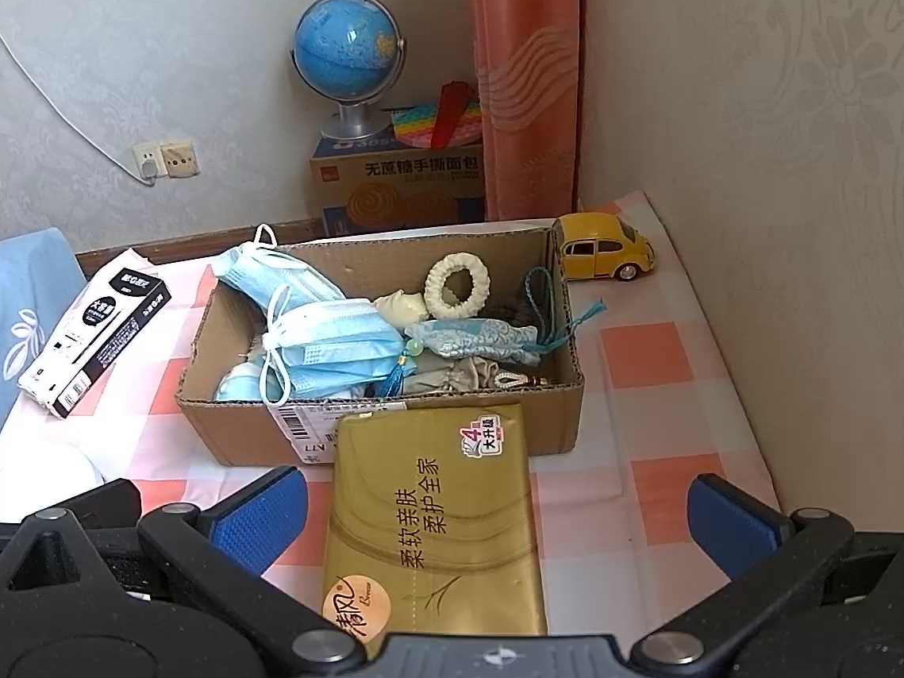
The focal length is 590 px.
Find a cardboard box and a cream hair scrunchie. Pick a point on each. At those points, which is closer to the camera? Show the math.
Cardboard box: pixel (240, 433), depth ≈ 31.0 cm
Cream hair scrunchie: pixel (460, 261), depth ≈ 38.4 cm
Compare the depths: 31.0 < 38.4
Answer: cardboard box
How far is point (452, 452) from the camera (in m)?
0.274
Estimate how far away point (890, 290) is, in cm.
20.8
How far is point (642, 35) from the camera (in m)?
0.509
